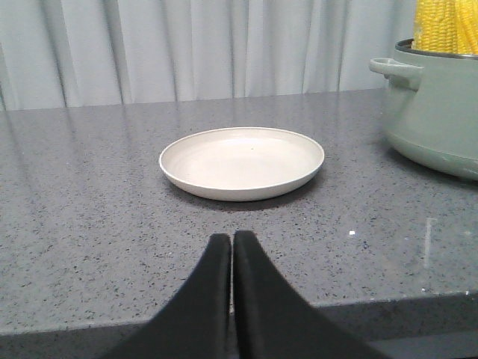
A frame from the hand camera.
Getting the pot @ (430, 108) to the white plate @ (236, 164) means moving it which way on screen, right or left?
left

To reach the white plate @ (236, 164), which vertical direction in the picture must the pot @ (430, 108) travel?
down

